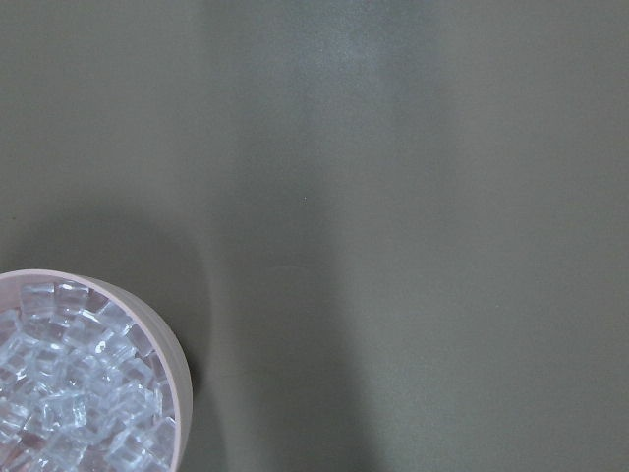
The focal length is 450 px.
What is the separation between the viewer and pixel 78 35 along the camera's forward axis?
0.403 metres

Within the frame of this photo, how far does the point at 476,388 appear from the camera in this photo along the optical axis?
363 millimetres

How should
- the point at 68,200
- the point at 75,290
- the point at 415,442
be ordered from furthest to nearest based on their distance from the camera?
the point at 68,200 > the point at 415,442 > the point at 75,290

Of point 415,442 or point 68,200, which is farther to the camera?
point 68,200

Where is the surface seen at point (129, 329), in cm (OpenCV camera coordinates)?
(-13.3, 6.8, 32.5)

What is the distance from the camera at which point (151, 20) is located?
15.56 inches

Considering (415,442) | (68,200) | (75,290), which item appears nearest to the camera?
(75,290)

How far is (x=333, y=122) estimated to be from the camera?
37.7 centimetres

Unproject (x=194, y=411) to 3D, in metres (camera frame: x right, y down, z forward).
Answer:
(-0.105, 0.153, 0.392)

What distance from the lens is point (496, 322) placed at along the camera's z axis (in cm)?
36.1

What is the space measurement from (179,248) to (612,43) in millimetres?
386

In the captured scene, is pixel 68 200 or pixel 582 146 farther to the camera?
pixel 68 200

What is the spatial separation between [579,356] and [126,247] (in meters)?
0.383

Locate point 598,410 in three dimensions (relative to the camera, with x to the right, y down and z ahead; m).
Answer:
(0.220, 0.137, 0.353)

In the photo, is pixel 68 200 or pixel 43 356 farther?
pixel 68 200

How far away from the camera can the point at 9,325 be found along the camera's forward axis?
1.146ft

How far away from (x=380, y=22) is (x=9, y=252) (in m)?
0.384

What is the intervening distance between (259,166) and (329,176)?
0.196 ft

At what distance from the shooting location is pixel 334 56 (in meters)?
0.377

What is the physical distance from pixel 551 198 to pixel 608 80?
10.1cm

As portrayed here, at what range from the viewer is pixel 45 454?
0.343 m

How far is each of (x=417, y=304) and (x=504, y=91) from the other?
183 millimetres

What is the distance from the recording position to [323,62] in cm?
37.8
